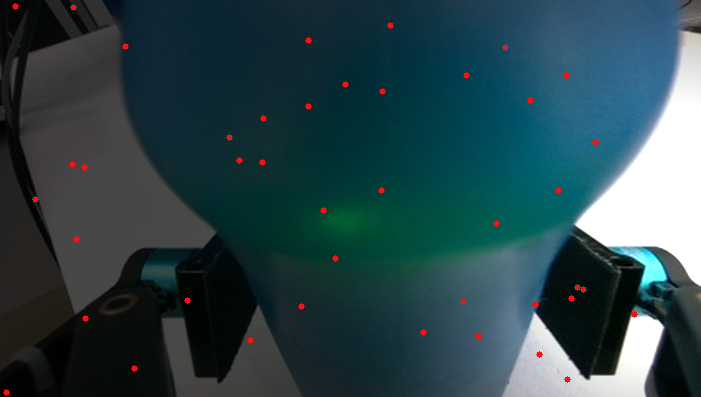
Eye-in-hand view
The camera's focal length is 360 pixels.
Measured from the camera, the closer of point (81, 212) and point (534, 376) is point (534, 376).
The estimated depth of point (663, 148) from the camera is 9.5 inches.
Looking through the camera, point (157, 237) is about 9.1 inches away.
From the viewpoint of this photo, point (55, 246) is 9.4 inches away.
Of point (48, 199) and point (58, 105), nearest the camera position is point (48, 199).
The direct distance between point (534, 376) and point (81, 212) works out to 11.8 inches.
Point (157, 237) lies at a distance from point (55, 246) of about 2.9 inches.
